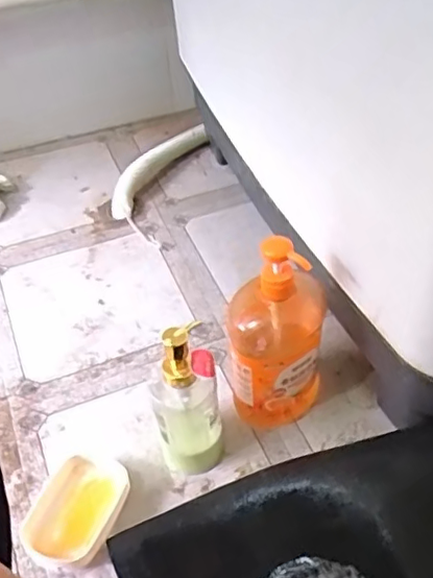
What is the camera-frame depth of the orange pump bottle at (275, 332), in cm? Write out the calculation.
Edges: (281, 235), (265, 428)
Real span parallel to the image plane ≈ 22.5 cm
Apparent span = √((281 - 265)² + (428 - 235)²) = 194 px
Focal length ≈ 600 px
Distance from the camera = focal length · real span / apparent span = 600 · 22.5 / 194 = 69.6 cm
